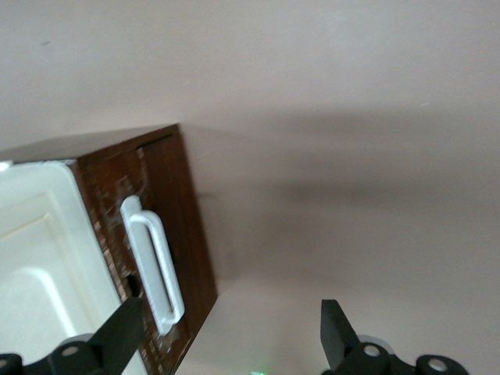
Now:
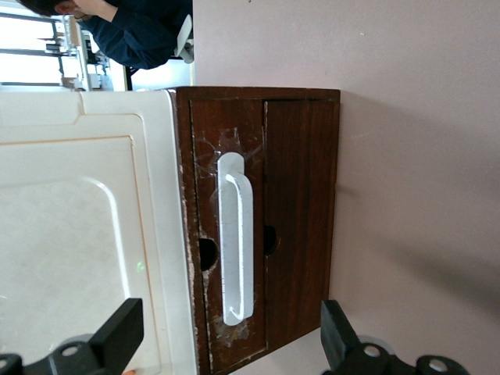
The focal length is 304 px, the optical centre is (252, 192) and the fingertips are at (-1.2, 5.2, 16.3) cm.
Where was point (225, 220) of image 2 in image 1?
[140, 252]
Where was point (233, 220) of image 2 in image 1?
[146, 249]
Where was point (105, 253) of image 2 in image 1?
[54, 330]
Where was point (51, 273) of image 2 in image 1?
out of view
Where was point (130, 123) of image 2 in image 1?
[43, 203]
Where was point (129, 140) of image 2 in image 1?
[44, 219]
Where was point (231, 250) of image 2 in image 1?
[151, 273]
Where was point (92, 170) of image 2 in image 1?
[19, 261]
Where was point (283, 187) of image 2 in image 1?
[167, 208]
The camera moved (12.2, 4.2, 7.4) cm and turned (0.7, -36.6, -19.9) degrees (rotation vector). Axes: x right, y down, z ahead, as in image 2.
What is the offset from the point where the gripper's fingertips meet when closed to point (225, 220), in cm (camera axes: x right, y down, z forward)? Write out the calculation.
In image 1: (140, 252)
Lens distortion: small
Corrected for the turn = (140, 252) rotated by (-0.7, 36.6, 19.9) degrees = (323, 247)
Shift in x = 323 - 225 = 98 px
Pixels from centre = 323 - 252 = 71 px
Depth = (focal length · move right - pixels from centre · move ahead) / shift = (304 · 12.2 - 71 · 7.4) / 98 = (3708.8 - 525.4) / 98 = 3183.4 / 98 = 32.5 cm
Right of the camera = (x - centre x) · depth / focal length = (225 - 252) · 32.5 / 304 = -2.9 cm
Down from the camera = (y - centre y) · depth / focal length = (220 - 192) · 32.5 / 304 = 3.0 cm
Offset = (right, down, depth) - fingertips = (-2.9, 3.0, 32.5) - (-1.2, 5.2, 16.3) = (-1.7, -2.2, 16.2) cm
Is that point where the fingertips would close? no
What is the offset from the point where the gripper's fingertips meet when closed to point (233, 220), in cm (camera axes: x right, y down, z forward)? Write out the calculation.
In image 1: (146, 249)
Lens distortion: small
Corrected for the turn = (146, 249) rotated by (-0.7, 36.6, 19.9) degrees = (329, 247)
Shift in x = 329 - 233 = 96 px
Pixels from centre = 329 - 252 = 77 px
Depth = (focal length · move right - pixels from centre · move ahead) / shift = (304 · 12.2 - 77 · 7.4) / 96 = (3708.8 - 569.8) / 96 = 3139 / 96 = 32.7 cm
Right of the camera = (x - centre x) · depth / focal length = (233 - 252) · 32.7 / 304 = -2.0 cm
Down from the camera = (y - centre y) · depth / focal length = (220 - 192) · 32.7 / 304 = 3.0 cm
Offset = (right, down, depth) - fingertips = (-2.0, 3.0, 32.7) - (-1.2, 5.2, 16.3) = (-0.8, -2.2, 16.4) cm
Is that point where the fingertips would close? no
